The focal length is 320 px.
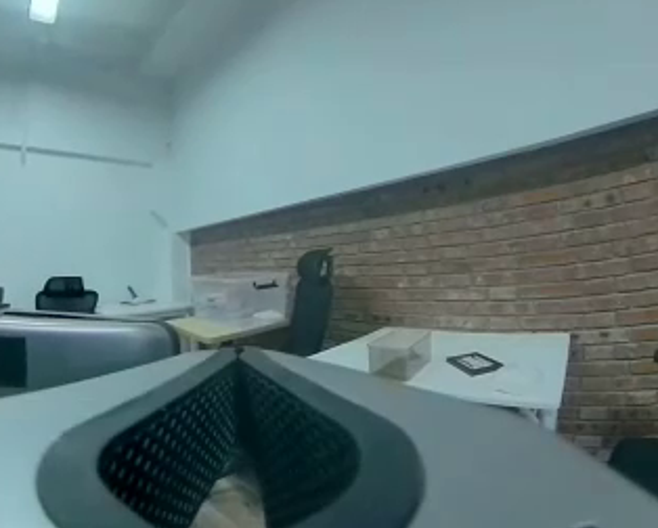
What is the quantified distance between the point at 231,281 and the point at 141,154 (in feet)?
6.42

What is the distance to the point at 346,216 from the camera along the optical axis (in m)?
1.76

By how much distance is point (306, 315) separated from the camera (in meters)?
1.57

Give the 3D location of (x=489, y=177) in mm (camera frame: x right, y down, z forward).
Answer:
(678, -334, 1290)

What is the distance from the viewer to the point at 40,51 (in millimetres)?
1766

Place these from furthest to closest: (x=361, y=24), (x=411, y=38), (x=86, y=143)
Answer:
1. (x=86, y=143)
2. (x=361, y=24)
3. (x=411, y=38)

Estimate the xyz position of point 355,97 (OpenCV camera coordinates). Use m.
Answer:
(0.164, -0.824, 1.492)

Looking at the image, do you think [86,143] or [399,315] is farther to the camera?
[86,143]

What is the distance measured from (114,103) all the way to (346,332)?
3.01 m

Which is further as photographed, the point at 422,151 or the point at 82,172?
the point at 82,172

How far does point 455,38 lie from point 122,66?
3.16 meters

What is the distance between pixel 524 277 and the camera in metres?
1.24

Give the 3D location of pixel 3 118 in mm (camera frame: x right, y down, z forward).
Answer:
(-2797, -1198, 1642)

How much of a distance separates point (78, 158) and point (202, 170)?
4.095ft

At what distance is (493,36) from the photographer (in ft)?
3.46

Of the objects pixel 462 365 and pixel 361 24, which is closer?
pixel 462 365

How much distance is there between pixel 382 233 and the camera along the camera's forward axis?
5.370 ft

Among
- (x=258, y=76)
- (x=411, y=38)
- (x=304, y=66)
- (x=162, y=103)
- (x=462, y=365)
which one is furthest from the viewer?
(x=162, y=103)

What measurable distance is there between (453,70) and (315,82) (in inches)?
31.25

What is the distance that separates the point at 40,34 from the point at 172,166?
1889mm

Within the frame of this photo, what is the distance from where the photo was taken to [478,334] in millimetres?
1342

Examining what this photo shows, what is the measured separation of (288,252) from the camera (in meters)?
2.08

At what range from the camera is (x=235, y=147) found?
7.131 feet
